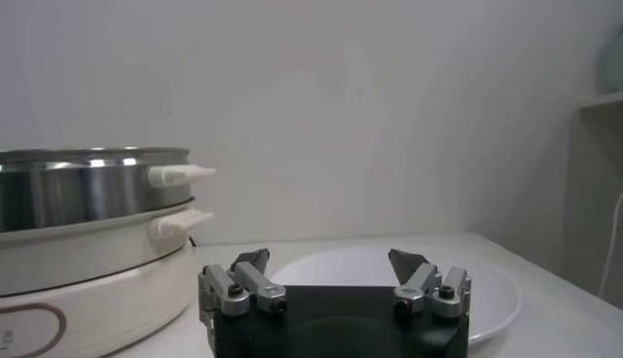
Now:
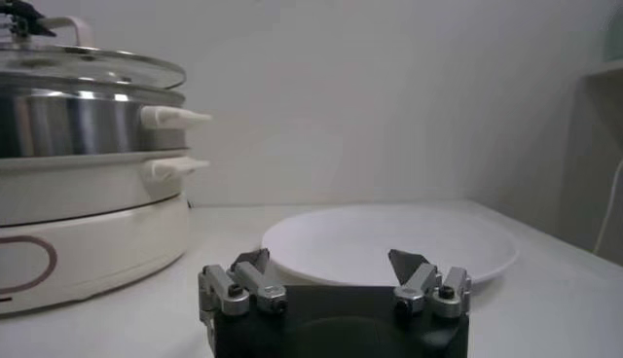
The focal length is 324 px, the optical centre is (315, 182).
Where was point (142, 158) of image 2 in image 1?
[149, 216]
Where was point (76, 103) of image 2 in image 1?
[87, 172]
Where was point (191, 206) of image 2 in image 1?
[195, 245]
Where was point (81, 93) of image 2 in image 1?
[92, 162]
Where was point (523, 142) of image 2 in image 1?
[523, 173]
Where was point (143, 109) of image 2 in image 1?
[150, 170]
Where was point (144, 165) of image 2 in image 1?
[151, 224]
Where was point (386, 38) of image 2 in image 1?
[384, 76]
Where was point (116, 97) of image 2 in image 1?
[124, 162]
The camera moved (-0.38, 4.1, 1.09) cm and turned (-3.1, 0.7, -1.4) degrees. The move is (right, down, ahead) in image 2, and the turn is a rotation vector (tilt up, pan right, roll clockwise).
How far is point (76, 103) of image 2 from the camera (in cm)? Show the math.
Match in image 1: (87, 172)
Lens distortion: small
With the camera's turn undone = (87, 172) rotated by (3.1, -0.7, 1.4) degrees = (81, 149)
Parallax in y = 149 − 103 = 46 px
Pixels from centre = 149 − 182 = -33 px
Depth = (focal length × move down − pixels from centre × move ahead) ÷ parallax = (324 × 4.1 − (-33) × 1.09) ÷ 46 = (1328.4 − (-35.97)) ÷ 46 = 1364.37 ÷ 46 = 29.7 cm
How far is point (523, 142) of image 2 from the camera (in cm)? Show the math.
Match in image 1: (523, 173)
Lens distortion: small
With the camera's turn undone = (523, 173) rotated by (3.1, -0.7, 1.4) degrees = (518, 161)
Parallax in y = 161 − 142 = 19 px
Pixels from centre = 161 − 182 = -21 px
Depth = (focal length × move down − pixels from centre × move ahead) ÷ parallax = (324 × 4.1 − (-21) × 1.09) ÷ 19 = (1328.4 − (-22.89)) ÷ 19 = 1351.29 ÷ 19 = 71.1 cm
